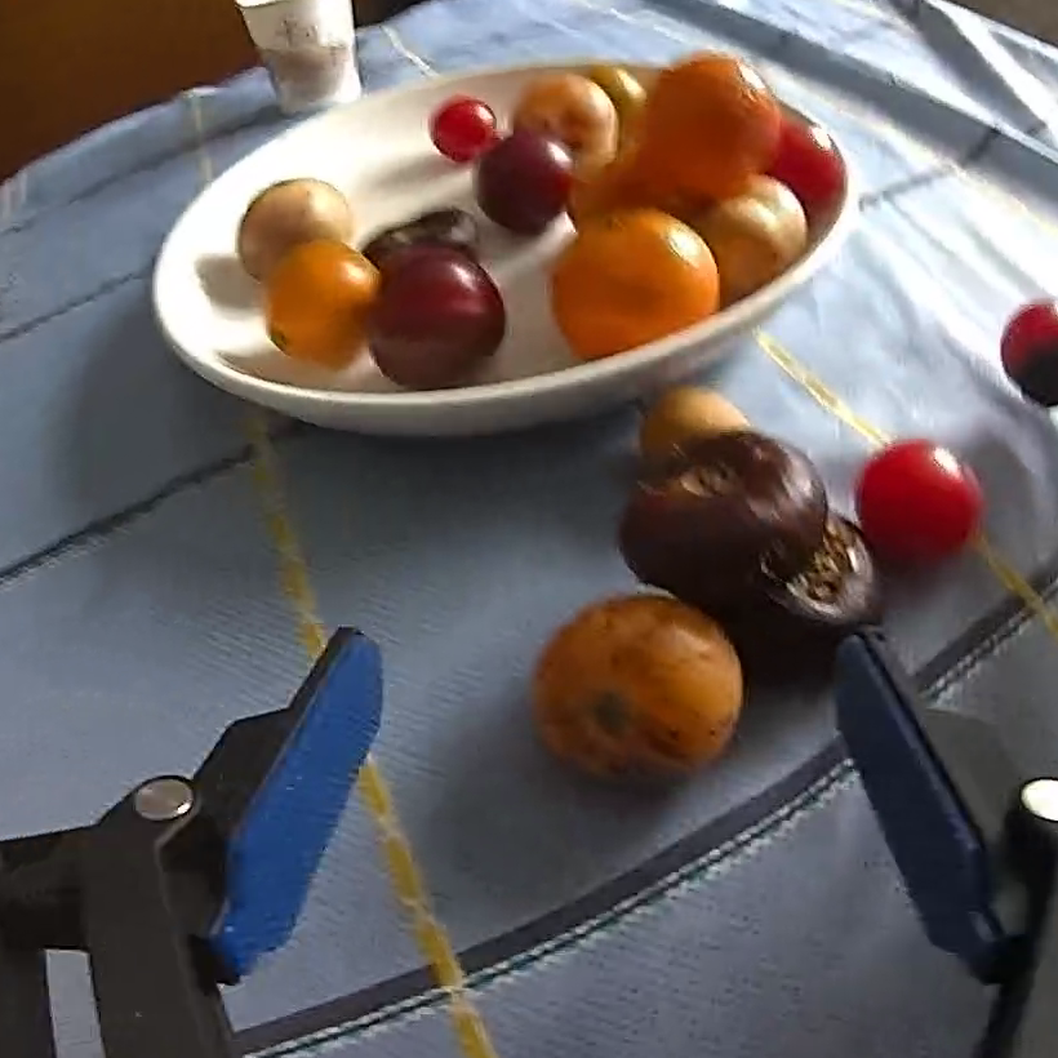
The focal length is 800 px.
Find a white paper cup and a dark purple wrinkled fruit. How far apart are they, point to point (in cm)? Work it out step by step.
White paper cup: pixel (297, 19), depth ~ 40.4 cm
Dark purple wrinkled fruit: pixel (728, 515), depth ~ 15.0 cm
Offset in the image plane ~ 34.0 cm
Depth offset = 40.4 - 15.0 = 25.4 cm
Total distance = sqrt(offset in the image plane**2 + depth offset**2) = sqrt(34.0**2 + 25.4**2) = 42.4 cm
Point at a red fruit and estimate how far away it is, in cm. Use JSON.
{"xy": [914, 497], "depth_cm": 17.6}
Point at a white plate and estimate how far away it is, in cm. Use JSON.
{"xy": [369, 149], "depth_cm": 34.7}
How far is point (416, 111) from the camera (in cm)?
35.9
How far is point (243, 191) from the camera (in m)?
0.302
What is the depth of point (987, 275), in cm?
27.2
